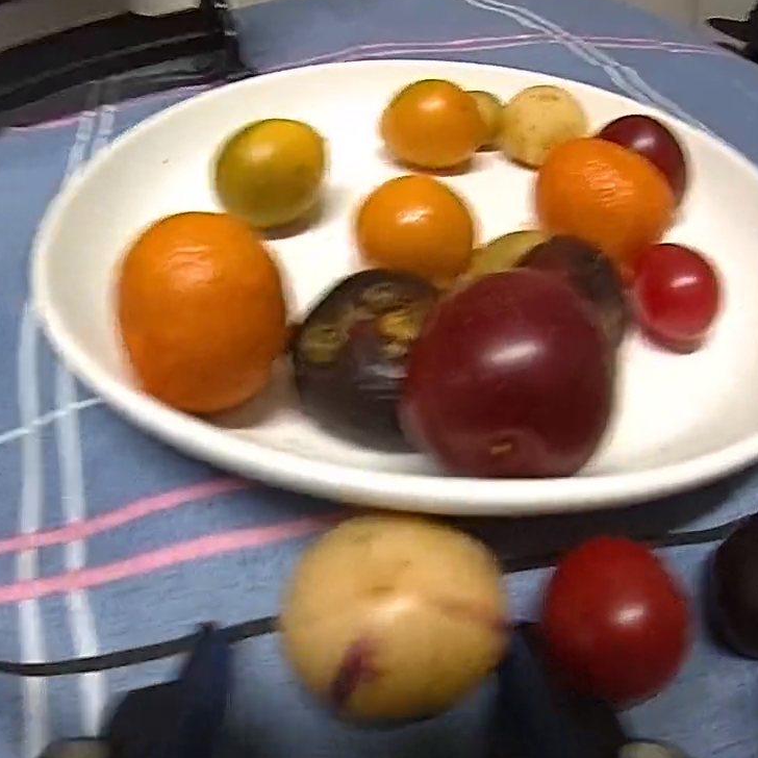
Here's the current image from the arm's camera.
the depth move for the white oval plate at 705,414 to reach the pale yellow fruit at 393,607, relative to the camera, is closer
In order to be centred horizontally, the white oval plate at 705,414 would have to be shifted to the left.
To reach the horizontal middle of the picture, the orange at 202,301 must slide right.
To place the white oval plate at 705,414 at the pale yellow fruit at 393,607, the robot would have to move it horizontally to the left in the image.
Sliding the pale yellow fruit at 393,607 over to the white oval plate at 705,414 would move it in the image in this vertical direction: up.
